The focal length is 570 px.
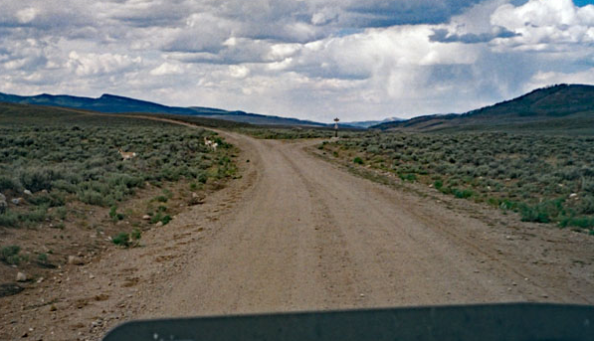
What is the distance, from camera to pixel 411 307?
19.9 feet

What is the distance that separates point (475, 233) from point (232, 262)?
460 cm

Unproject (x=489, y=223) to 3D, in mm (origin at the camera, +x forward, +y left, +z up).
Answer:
(11322, -3815, -1048)

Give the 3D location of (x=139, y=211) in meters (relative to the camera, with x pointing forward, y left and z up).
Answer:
(13.21, 3.57, -0.92)

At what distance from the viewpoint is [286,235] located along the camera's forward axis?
10093mm

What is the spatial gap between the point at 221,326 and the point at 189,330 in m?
0.31

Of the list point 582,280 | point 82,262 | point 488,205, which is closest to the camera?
point 582,280

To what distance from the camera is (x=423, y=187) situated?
56.9 feet

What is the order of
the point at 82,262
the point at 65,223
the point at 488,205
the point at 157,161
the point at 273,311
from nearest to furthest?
the point at 273,311 < the point at 82,262 < the point at 65,223 < the point at 488,205 < the point at 157,161

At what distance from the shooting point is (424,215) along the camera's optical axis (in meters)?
12.2

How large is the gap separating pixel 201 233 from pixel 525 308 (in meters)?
6.30

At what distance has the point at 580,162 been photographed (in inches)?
845

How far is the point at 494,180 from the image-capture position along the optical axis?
17.9 m

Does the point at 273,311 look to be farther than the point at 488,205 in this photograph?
No

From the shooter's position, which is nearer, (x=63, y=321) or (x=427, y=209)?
(x=63, y=321)

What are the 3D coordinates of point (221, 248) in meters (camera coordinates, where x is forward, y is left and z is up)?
(9.23, 1.20, -1.24)

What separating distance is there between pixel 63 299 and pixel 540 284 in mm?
5747

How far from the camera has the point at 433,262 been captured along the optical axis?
8.00m

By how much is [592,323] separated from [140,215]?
966 centimetres

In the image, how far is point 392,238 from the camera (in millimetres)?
9730

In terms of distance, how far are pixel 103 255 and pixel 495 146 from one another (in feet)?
94.6

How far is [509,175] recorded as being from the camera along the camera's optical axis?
18.5 m

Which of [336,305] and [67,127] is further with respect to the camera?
[67,127]
